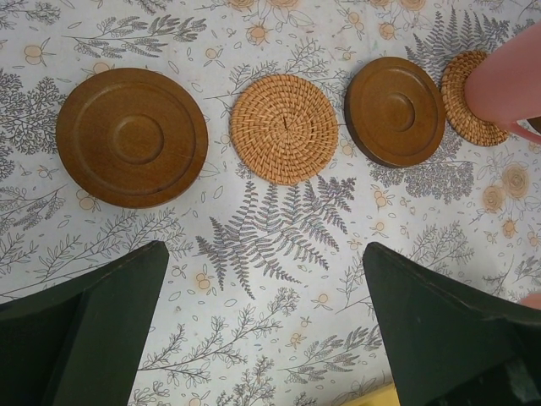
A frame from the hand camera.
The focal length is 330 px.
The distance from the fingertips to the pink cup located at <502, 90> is 29.5 centimetres.
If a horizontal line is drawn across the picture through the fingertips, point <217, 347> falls below it.
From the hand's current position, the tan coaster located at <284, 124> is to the right.
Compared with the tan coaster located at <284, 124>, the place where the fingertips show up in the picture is lower.
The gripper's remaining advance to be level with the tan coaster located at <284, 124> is 16.0 centimetres.
